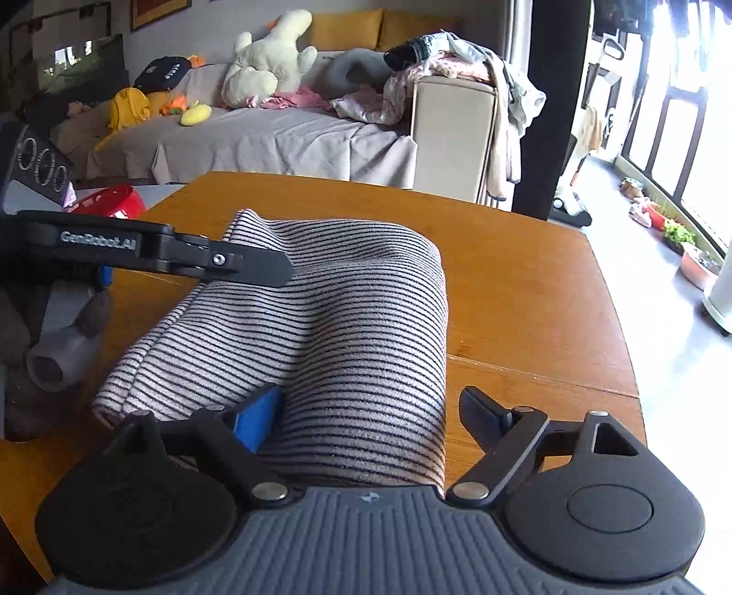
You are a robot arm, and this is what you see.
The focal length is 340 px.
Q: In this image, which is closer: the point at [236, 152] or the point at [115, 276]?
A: the point at [115, 276]
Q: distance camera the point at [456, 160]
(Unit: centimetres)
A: 93.6cm
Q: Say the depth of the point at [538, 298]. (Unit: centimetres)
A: 28.3cm
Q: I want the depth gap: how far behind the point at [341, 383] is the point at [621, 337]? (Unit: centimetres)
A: 11.9cm
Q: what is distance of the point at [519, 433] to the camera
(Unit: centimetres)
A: 7.7cm
